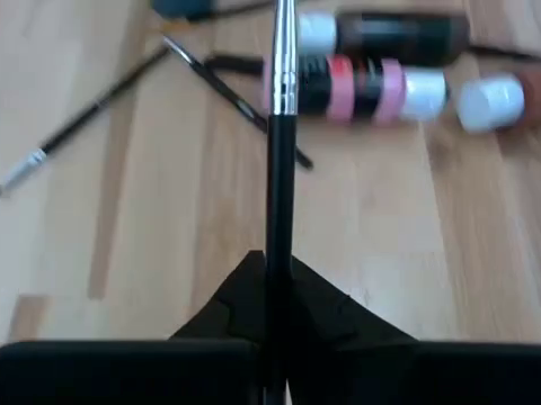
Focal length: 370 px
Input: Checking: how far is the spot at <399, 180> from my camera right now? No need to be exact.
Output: approximately 22 centimetres
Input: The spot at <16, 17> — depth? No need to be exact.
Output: approximately 24 centimetres
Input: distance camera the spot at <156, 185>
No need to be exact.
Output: approximately 20 centimetres
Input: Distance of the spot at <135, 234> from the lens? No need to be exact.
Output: approximately 19 centimetres
